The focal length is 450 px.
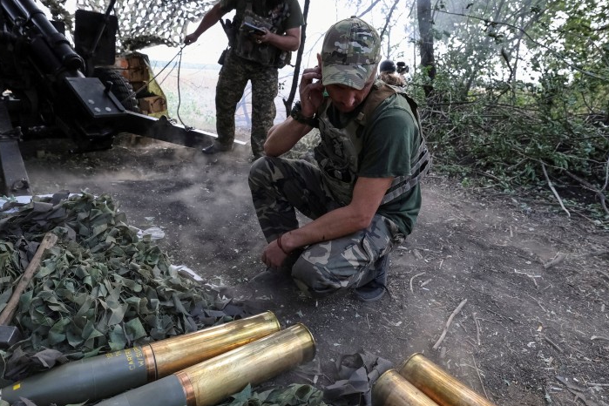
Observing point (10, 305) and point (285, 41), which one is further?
point (285, 41)

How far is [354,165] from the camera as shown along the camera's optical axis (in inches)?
101

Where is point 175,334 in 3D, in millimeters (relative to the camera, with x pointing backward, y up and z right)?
(-2150, -629, -619)

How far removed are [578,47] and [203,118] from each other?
8.61 m

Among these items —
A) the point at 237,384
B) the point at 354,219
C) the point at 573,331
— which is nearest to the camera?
the point at 237,384

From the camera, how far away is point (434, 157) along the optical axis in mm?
6272

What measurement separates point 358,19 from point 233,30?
117 inches

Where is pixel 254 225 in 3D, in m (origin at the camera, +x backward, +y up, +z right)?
(-3.78, -0.18, -0.42)

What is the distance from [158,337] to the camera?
6.85ft

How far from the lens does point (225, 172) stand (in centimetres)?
513

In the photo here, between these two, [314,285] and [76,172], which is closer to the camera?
[314,285]

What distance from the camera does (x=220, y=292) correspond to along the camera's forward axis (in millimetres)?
2754

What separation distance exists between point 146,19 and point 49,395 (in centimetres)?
651

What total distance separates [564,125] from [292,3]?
3.54 metres

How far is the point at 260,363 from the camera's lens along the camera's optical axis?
1984 millimetres

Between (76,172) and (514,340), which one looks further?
(76,172)

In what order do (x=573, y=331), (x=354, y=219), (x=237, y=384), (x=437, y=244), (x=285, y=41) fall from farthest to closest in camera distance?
(x=285, y=41), (x=437, y=244), (x=573, y=331), (x=354, y=219), (x=237, y=384)

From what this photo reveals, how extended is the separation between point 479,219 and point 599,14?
169 inches

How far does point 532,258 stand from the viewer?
3.73 m

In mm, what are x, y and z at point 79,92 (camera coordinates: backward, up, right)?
(-5000, 1255, -2558)

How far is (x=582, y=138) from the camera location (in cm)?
546

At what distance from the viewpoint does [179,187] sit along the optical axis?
4506mm

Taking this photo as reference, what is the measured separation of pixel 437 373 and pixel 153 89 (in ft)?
21.3
